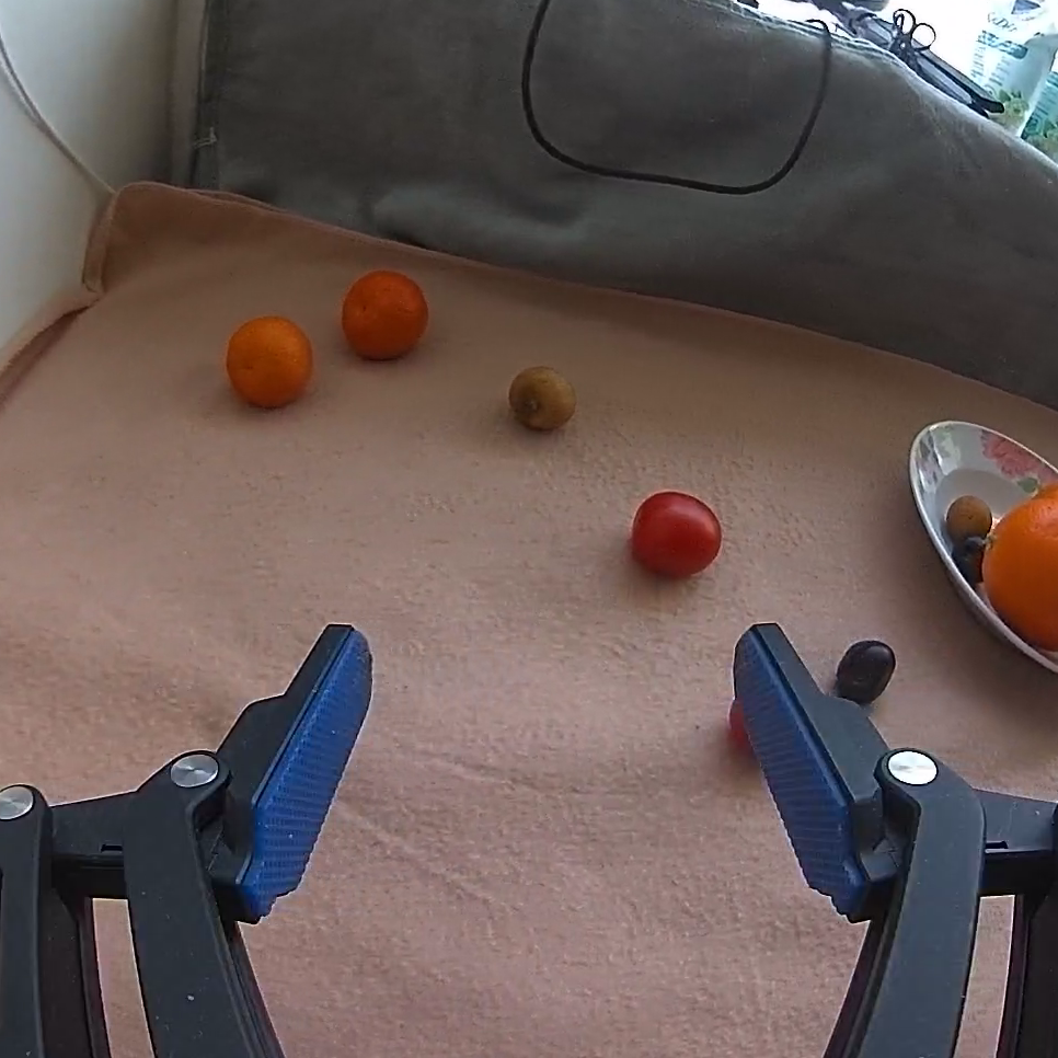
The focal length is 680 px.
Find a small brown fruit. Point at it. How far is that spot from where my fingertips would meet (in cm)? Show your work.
Where the fingertips would meet: pixel (552, 635), depth ≈ 13.1 cm
Small brown fruit: pixel (539, 397), depth ≈ 28.0 cm
Ahead = object depth − fingertip depth = 28.0 − 13.1 = 14.9 cm
Right of the fingertips ≈ -0.6 cm
Down from the fingertips ≈ -6.1 cm
Total distance = √(ahead² + right² + down²) = √(14.9² + (-0.6)² + (-6.1)²) = 16.1 cm
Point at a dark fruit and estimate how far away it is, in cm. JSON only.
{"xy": [867, 663], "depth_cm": 21.4}
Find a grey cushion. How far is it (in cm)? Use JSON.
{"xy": [361, 45], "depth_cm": 29.9}
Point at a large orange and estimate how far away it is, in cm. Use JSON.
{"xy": [1056, 570], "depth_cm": 21.2}
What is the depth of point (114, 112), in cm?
26.2
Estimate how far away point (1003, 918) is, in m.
0.151
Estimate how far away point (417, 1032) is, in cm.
11.3
